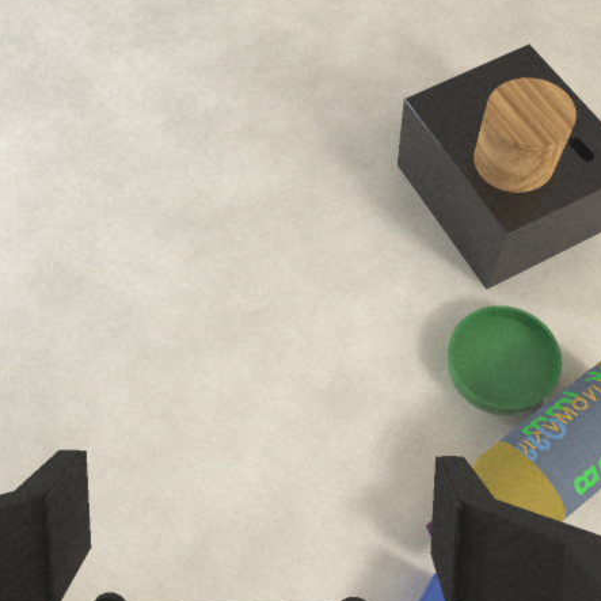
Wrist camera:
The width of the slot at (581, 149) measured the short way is 0.008 metres.
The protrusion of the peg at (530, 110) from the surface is 0.043 metres.
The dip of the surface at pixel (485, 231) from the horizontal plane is 90 deg.
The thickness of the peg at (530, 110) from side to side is 0.048 metres.
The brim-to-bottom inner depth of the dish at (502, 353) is 0.011 metres.
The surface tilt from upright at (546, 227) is 0 deg.
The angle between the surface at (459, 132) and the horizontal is 0 deg.
